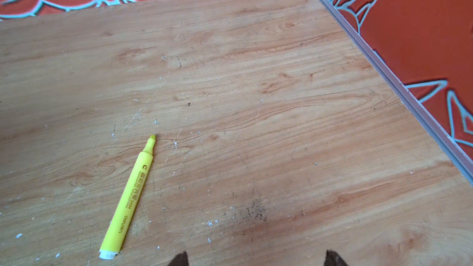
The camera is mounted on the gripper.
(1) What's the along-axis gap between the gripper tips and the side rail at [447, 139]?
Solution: 0.222 metres
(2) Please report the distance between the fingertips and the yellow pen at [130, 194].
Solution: 0.168 metres
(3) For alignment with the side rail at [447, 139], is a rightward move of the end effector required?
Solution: yep
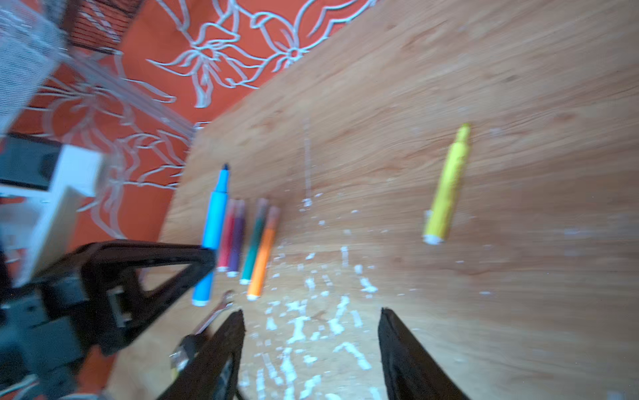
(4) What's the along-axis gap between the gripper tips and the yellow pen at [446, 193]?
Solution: 0.127 metres
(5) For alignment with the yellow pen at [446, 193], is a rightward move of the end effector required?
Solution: yep
